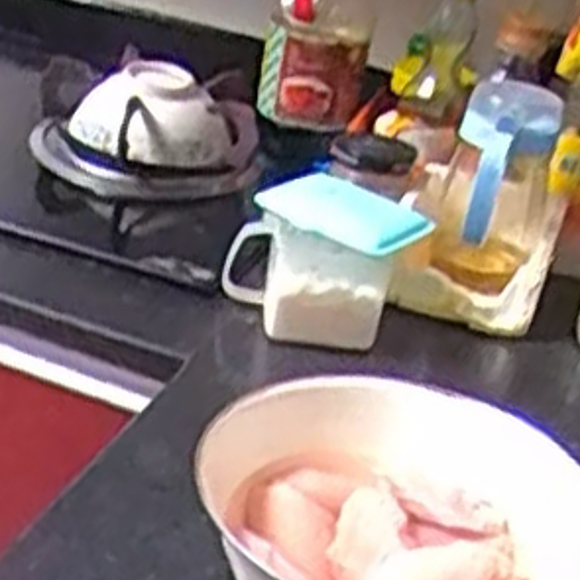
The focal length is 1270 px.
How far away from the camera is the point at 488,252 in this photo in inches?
41.16

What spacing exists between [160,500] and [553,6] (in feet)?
1.806

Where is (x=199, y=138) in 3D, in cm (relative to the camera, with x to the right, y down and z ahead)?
(-8.1, -13.3, 114.1)

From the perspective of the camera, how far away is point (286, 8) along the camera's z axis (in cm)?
116.3

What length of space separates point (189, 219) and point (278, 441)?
0.464m

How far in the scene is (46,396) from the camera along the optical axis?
0.994 metres

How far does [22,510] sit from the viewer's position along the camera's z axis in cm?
102.7

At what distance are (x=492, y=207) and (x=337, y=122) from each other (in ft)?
0.745

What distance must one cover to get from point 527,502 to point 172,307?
14.29 inches

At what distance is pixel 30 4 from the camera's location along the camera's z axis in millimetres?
1398

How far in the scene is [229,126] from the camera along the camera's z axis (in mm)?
1143

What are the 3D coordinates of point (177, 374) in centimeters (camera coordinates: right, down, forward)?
(-8.0, 6.0, 90.7)

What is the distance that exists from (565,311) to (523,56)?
213 millimetres

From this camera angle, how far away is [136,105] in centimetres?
113.8

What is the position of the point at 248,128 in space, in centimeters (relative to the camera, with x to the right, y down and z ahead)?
(-3.7, -14.1, 114.2)

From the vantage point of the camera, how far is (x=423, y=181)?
1.095 metres

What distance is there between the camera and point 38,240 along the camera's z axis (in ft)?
3.405

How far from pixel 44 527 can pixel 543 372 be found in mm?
425
